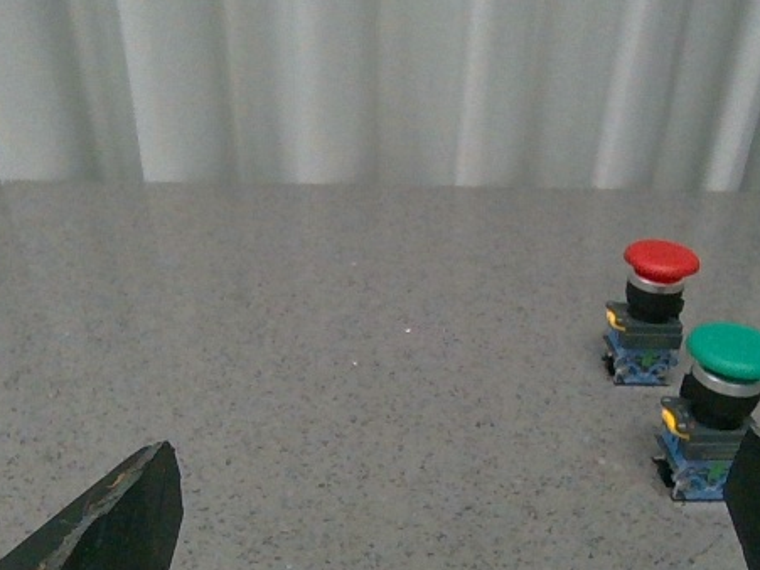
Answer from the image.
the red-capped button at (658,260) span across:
3.6 cm
